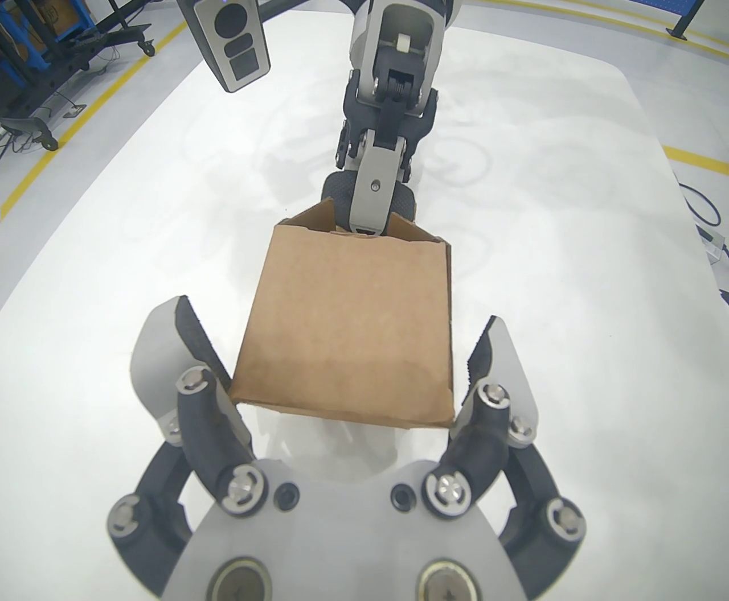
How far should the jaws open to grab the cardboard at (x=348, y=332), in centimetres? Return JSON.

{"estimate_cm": 7.9}

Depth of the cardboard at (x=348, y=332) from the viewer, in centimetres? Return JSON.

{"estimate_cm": 10.3}

